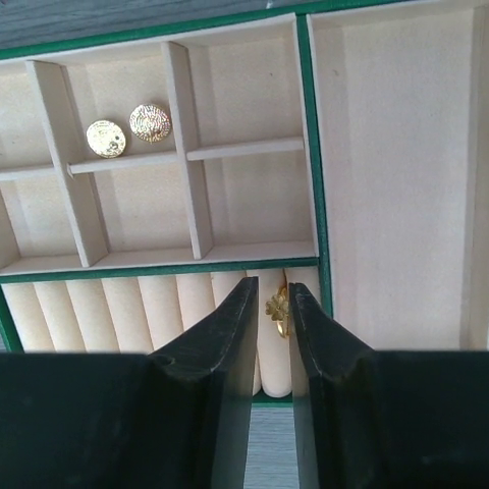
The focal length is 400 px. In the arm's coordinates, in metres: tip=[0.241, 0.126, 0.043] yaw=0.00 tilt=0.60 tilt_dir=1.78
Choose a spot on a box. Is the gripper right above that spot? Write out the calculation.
Box: at (336, 157)
Spot straight below the gripper: (277, 277)
Offset right in the image ~ 0.022 m
Offset up in the image ~ 0.048 m
Image right, in the arm's axes = (cos(yaw), sin(yaw)) = (cos(0.00), sin(0.00)) = (1.000, 0.000)
Image up, in the arm's axes = (-sin(yaw), cos(yaw)) = (0.000, 1.000)
Move = offset right * image right + offset up * image up = 0.022 * (1.000, 0.000) + 0.048 * (0.000, 1.000) = (0.022, 0.048) m
Goal = tip + move = (0.241, 0.126) + (0.022, 0.048) = (0.263, 0.174) m
Distance to move = sqrt(0.022**2 + 0.048**2) = 0.053 m
Lined up (within 0.02 m)? 0.053 >= 0.02, so no
